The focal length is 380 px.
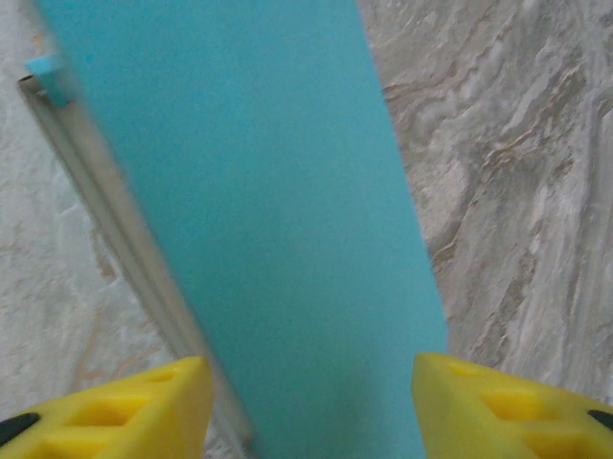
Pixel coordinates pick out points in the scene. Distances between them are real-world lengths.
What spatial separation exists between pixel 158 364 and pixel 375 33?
20.5cm

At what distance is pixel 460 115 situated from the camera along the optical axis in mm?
245

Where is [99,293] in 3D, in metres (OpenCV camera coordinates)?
(-0.089, 0.027, 0.159)

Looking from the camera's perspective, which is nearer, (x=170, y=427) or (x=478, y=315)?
(x=170, y=427)

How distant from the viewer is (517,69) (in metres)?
0.266

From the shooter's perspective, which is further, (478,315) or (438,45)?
(478,315)

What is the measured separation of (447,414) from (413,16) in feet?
0.720

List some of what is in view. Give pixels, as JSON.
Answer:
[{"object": "blue panel", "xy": [249, 191]}]

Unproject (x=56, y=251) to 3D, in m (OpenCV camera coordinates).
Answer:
(-0.101, 0.009, 0.149)

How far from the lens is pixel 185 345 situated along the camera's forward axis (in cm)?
18.0

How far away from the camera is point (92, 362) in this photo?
6.36 inches

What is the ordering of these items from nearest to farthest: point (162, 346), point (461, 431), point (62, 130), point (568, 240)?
point (461, 431)
point (62, 130)
point (162, 346)
point (568, 240)

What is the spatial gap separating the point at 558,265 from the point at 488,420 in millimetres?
332

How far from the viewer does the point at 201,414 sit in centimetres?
8.2

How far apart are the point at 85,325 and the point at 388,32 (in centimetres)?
21.3

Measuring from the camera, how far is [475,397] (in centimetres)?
6.9

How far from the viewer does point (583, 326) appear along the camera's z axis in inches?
14.52

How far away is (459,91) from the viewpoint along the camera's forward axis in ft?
0.793
